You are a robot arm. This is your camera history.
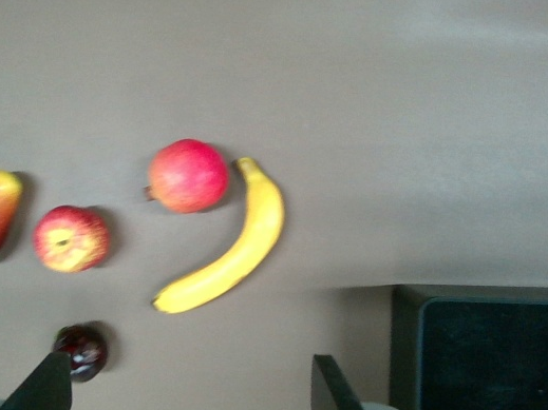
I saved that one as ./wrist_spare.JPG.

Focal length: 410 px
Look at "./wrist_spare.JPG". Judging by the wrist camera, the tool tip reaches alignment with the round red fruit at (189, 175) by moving up.
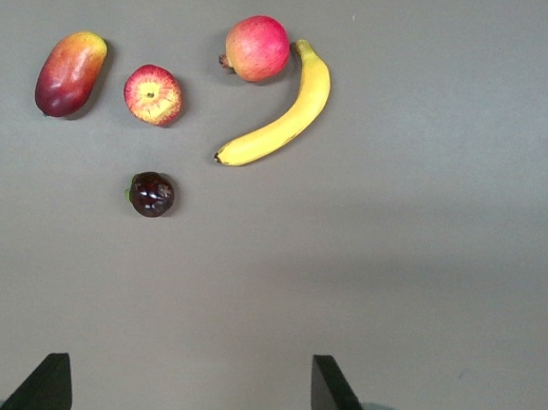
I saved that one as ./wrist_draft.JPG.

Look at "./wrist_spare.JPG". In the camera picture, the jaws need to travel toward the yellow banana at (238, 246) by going up.
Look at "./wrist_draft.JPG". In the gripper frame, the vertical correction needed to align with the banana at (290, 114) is 168 mm up.
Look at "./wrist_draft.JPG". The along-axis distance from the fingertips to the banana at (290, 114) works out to 375 mm.
